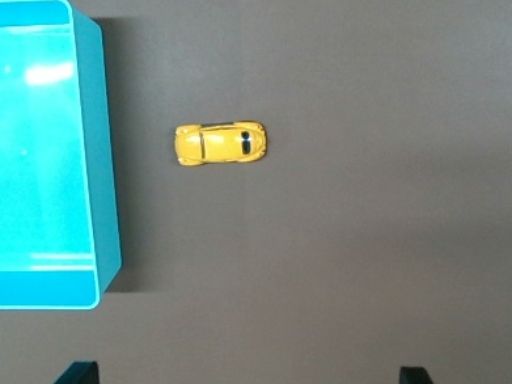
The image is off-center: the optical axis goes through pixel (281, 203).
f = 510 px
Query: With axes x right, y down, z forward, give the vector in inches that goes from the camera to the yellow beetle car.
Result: (-1.9, -2.7, 22.6)
